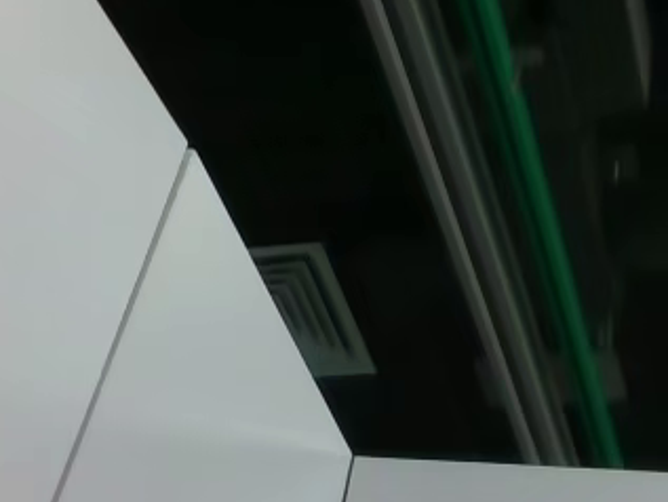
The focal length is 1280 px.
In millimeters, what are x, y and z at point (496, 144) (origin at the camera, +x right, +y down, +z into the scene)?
(401, -263, 3185)

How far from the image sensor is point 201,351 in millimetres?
992

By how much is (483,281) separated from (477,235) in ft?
0.604

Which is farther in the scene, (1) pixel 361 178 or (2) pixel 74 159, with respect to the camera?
(1) pixel 361 178

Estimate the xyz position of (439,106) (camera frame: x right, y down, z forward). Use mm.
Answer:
(239, -327, 2925)

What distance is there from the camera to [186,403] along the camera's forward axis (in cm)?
95.9

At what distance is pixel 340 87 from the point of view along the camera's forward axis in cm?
314.0

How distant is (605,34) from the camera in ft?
9.571

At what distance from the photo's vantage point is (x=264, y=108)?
326.0 cm

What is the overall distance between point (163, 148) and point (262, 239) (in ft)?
8.924

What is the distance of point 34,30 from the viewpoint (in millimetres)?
819

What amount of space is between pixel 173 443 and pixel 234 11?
2.201m

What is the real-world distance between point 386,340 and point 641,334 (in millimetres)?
782

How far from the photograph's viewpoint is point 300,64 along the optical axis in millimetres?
3110

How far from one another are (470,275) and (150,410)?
2.425 metres

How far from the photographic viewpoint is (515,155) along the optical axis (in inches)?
125.20

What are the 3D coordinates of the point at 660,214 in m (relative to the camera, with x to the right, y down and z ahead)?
(0.838, -0.094, 3.294)

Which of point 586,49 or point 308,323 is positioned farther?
point 308,323

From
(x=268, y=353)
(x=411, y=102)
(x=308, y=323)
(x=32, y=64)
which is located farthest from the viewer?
(x=308, y=323)

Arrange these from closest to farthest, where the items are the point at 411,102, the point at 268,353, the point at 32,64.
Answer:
the point at 32,64 < the point at 268,353 < the point at 411,102

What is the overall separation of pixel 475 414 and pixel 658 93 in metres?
1.507

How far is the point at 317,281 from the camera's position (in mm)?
3803

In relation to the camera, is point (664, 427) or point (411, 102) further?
point (664, 427)
